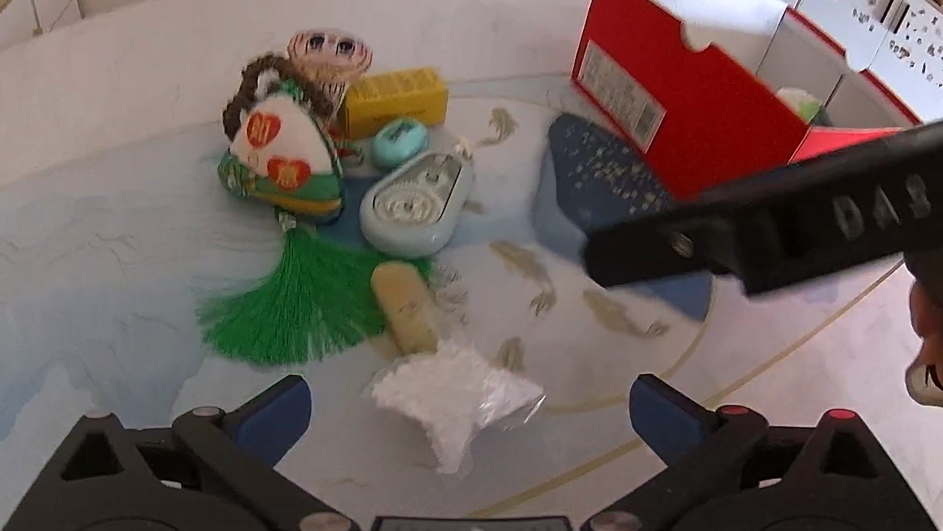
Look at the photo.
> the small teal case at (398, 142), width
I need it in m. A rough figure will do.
The small teal case at (398, 142): about 0.04 meters.
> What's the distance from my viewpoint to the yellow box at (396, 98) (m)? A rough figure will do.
About 0.31 meters from the camera.
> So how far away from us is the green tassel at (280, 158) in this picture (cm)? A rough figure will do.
It's about 24 centimeters away.
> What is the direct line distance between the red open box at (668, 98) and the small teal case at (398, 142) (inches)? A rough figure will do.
It's about 7 inches.
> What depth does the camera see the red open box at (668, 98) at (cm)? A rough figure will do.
The red open box at (668, 98) sits about 31 centimeters away.
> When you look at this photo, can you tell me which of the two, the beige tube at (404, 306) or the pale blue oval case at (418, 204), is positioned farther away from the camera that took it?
The pale blue oval case, by depth.
